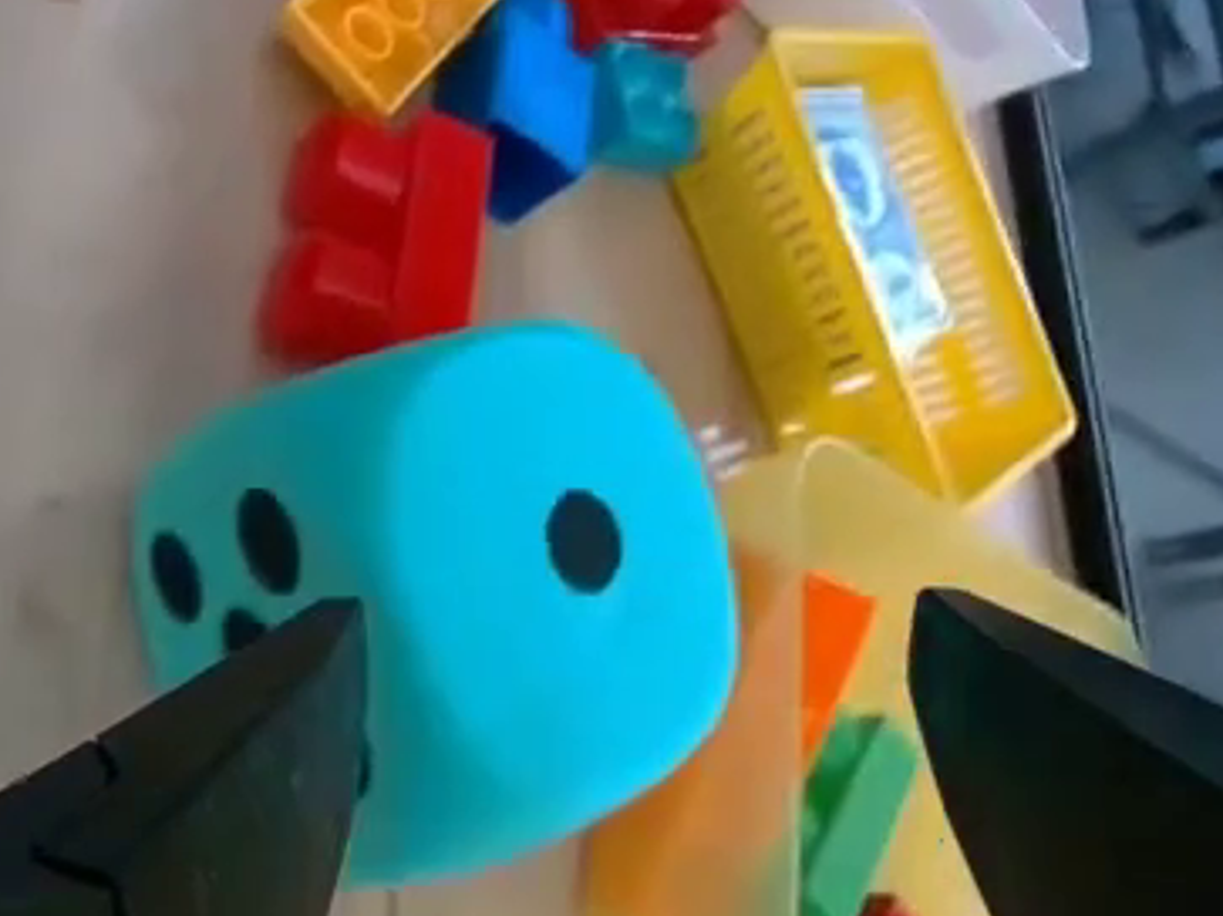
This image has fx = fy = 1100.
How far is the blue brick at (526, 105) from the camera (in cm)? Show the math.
Actual size ≈ 4.7 cm
Opposite edges: (484, 22), (569, 187)
Apparent size = √((569 − 484)² + (187 − 22)²) = 186 px
Depth = focal length × actual size ÷ apparent size = 1100 × 4.7 ÷ 186 = 27.8 cm
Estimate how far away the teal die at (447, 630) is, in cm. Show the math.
Actual size ≈ 7.7 cm
Opposite edges: (358, 362), (522, 854)
Apparent size = √((522 − 358)² + (854 − 362)²) = 519 px
Depth = focal length × actual size ÷ apparent size = 1100 × 7.7 ÷ 519 = 16.3 cm
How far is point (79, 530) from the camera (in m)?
0.20
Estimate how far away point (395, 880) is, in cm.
17.0
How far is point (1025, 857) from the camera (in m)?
0.09
